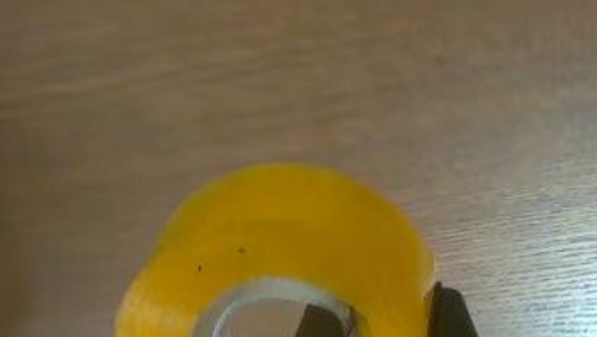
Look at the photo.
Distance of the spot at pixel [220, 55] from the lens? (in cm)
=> approx. 25.6 centimeters
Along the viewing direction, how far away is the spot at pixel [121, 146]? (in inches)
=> approx. 10.8 inches
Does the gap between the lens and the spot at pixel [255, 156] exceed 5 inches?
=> yes
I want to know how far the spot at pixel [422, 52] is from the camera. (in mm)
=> approx. 243 millimeters
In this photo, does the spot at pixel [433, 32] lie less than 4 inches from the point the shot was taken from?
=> no
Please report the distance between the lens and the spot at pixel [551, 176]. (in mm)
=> approx. 250 millimeters
